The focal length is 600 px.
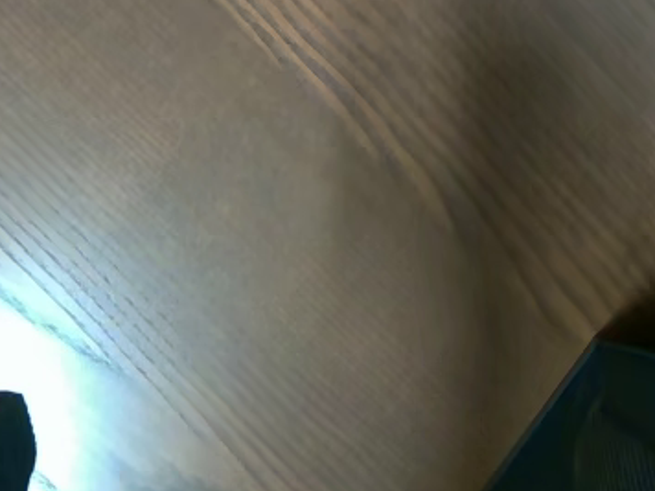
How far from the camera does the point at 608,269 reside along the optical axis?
0.376 meters

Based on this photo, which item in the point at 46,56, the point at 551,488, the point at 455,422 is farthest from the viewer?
the point at 455,422

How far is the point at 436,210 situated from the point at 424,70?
0.271 ft

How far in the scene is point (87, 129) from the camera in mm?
312

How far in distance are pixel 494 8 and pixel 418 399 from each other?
23.8cm

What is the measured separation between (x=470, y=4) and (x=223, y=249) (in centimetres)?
20.6

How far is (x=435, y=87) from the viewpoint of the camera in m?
0.351

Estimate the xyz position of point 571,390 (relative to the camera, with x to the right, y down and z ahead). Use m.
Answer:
(0.144, 0.086, 0.366)

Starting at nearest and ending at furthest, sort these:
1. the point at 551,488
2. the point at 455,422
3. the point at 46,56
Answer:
1. the point at 46,56
2. the point at 551,488
3. the point at 455,422

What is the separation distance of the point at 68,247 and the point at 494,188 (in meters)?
0.244

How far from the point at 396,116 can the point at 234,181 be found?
0.332ft

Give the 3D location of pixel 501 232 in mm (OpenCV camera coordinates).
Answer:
(103, -8, 361)

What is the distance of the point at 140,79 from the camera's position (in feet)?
1.041

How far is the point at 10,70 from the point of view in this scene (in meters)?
0.303

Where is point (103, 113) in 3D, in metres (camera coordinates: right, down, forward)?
(-0.121, -0.072, 0.314)

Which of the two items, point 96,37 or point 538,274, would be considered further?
point 538,274

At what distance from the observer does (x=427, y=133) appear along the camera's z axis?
0.351 metres

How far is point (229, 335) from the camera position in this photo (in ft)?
1.087

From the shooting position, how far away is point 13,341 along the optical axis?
309 millimetres

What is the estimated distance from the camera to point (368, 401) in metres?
0.348

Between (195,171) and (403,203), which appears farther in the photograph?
(403,203)

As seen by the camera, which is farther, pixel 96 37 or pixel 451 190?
pixel 451 190

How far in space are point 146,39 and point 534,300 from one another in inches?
10.68
